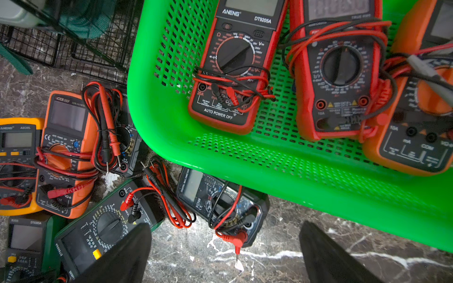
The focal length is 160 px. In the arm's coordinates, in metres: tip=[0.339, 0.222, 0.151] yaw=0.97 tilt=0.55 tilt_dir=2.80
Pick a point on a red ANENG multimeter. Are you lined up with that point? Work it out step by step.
Red ANENG multimeter: at (235, 61)
Spot straight below the gripper: (236, 195)
Error right in the image ~ -0.003 m
Error up in the image ~ 0.147 m
Image right, in the arm's axes = (cos(yaw), sin(yaw)) = (cos(0.97), sin(0.97)) = (0.565, 0.825)
Image up, in the arm's axes = (-sin(yaw), cos(yaw)) = (-0.825, 0.565)
Move = error right * image right + error up * image up = -0.003 * (0.565, 0.825) + 0.147 * (-0.825, 0.565) = (-0.123, 0.081) m
New position = tip + move = (0.339, 0.222) + (-0.123, 0.081) = (0.216, 0.303) m
Length of the move = sqrt((-0.123)**2 + 0.081**2) = 0.147 m
Lined up (within 0.02 m)? 0.147 >= 0.02, so no
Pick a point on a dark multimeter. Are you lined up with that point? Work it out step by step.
Dark multimeter: at (128, 142)
Spot straight below the gripper: (236, 195)
Error right in the image ~ -0.156 m
Error up in the image ~ 0.058 m
Image right, in the arm's axes = (cos(yaw), sin(yaw)) = (cos(0.97), sin(0.97)) = (0.565, 0.825)
Image up, in the arm's axes = (-sin(yaw), cos(yaw)) = (-0.825, 0.565)
Move = error right * image right + error up * image up = -0.156 * (0.565, 0.825) + 0.058 * (-0.825, 0.565) = (-0.136, -0.096) m
New position = tip + move = (0.339, 0.222) + (-0.136, -0.096) = (0.203, 0.126) m
Length of the move = sqrt((-0.136)**2 + (-0.096)**2) = 0.166 m
Lined up (within 0.02 m)? 0.166 >= 0.02, so no
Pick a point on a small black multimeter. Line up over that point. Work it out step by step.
Small black multimeter: at (220, 206)
Spot straight below the gripper: (236, 195)
Error right in the image ~ -0.022 m
Error up in the image ~ -0.016 m
Image right, in the arm's axes = (cos(yaw), sin(yaw)) = (cos(0.97), sin(0.97)) = (0.565, 0.825)
Image up, in the arm's axes = (-sin(yaw), cos(yaw)) = (-0.825, 0.565)
Move = error right * image right + error up * image up = -0.022 * (0.565, 0.825) + (-0.016) * (-0.825, 0.565) = (0.001, -0.027) m
New position = tip + move = (0.339, 0.222) + (0.001, -0.027) = (0.340, 0.195) m
Length of the move = sqrt(0.001**2 + (-0.027)**2) = 0.027 m
Already lined up (within 0.02 m)? 0.027 >= 0.02, so no
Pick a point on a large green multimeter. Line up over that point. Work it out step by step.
Large green multimeter: at (105, 227)
Spot straight below the gripper: (236, 195)
Error right in the image ~ -0.196 m
Error up in the image ~ -0.059 m
Image right, in the arm's axes = (cos(yaw), sin(yaw)) = (cos(0.97), sin(0.97)) = (0.565, 0.825)
Image up, in the arm's axes = (-sin(yaw), cos(yaw)) = (-0.825, 0.565)
Move = error right * image right + error up * image up = -0.196 * (0.565, 0.825) + (-0.059) * (-0.825, 0.565) = (-0.062, -0.195) m
New position = tip + move = (0.339, 0.222) + (-0.062, -0.195) = (0.277, 0.027) m
Length of the move = sqrt((-0.062)**2 + (-0.195)**2) = 0.205 m
Already lined up (within 0.02 m)? 0.205 >= 0.02, so no
